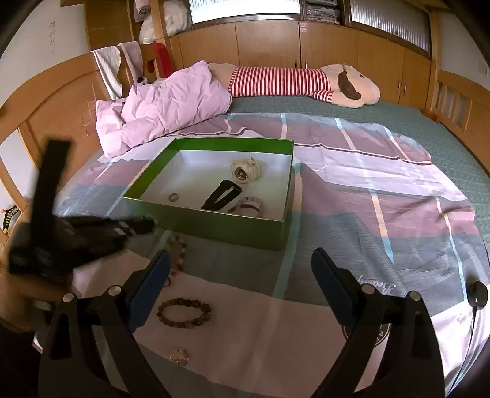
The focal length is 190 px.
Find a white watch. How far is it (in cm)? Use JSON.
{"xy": [246, 170], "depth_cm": 35.2}
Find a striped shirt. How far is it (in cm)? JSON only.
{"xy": [282, 80], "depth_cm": 80.0}
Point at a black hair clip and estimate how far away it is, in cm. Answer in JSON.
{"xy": [222, 199], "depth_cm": 33.3}
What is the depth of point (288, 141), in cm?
34.9
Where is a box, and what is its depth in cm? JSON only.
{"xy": [214, 227], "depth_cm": 25.8}
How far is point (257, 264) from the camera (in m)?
0.25
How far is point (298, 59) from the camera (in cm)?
86.9
